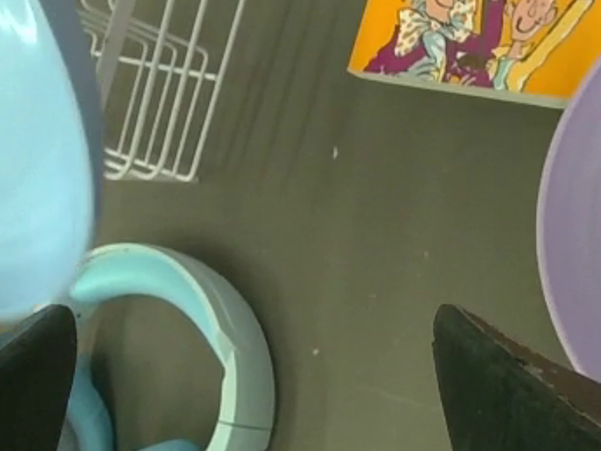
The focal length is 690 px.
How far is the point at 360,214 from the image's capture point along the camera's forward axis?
35.8cm

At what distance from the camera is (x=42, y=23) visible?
130 mm

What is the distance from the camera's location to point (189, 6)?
1.495ft

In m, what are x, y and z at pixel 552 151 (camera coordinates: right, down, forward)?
(0.095, -0.028, 0.261)

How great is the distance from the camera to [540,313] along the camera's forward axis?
298mm

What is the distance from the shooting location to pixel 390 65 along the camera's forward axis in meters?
0.342

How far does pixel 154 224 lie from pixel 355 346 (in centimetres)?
17.1

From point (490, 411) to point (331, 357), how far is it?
0.247 meters

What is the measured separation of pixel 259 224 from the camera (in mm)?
398

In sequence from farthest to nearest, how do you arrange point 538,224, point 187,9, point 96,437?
1. point 187,9
2. point 96,437
3. point 538,224

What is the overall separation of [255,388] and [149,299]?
0.400ft

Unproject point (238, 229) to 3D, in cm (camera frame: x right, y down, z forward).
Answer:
(-3.7, 0.3, 40.6)

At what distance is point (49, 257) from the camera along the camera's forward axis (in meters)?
0.201

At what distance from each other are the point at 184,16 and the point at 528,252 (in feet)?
0.917

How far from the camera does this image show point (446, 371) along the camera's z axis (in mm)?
141

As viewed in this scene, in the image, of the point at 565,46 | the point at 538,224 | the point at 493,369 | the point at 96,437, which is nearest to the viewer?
the point at 493,369

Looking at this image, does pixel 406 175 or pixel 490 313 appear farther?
pixel 406 175

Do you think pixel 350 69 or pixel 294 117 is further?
pixel 294 117

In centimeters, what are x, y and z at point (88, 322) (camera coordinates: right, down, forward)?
(-14.9, 6.8, 47.3)

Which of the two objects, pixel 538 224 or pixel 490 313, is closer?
pixel 538 224

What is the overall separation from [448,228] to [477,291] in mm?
33

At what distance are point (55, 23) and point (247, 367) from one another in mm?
249

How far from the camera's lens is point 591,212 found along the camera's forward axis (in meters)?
0.266
